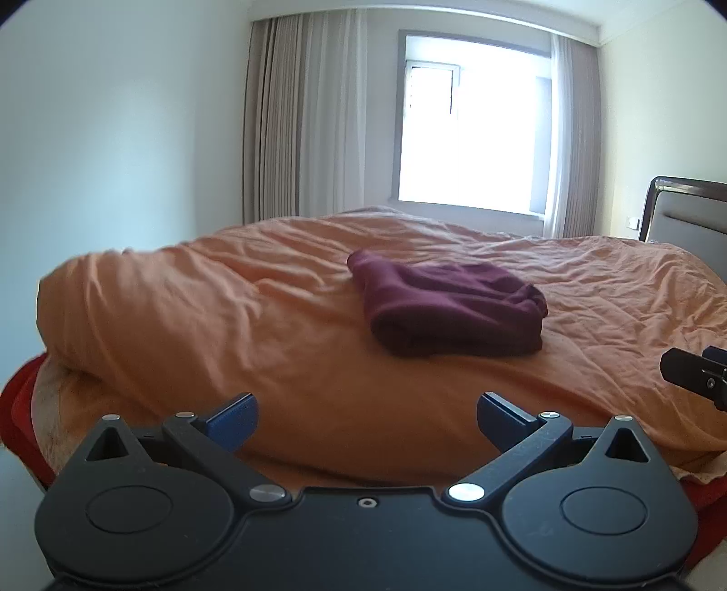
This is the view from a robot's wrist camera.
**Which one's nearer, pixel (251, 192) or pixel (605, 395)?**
pixel (605, 395)

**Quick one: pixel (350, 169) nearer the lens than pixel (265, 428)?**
no

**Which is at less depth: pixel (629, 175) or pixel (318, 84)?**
pixel (629, 175)

